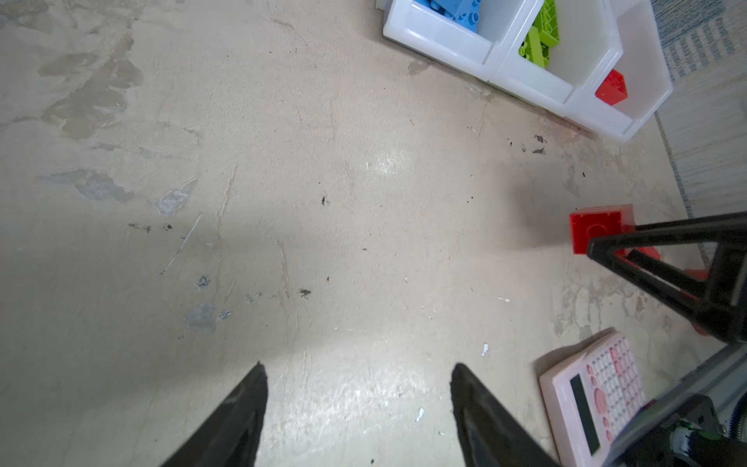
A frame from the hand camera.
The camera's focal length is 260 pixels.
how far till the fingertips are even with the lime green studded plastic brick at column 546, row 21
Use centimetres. 32.1 cm
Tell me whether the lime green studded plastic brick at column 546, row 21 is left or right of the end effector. Right
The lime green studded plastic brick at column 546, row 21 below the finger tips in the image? No
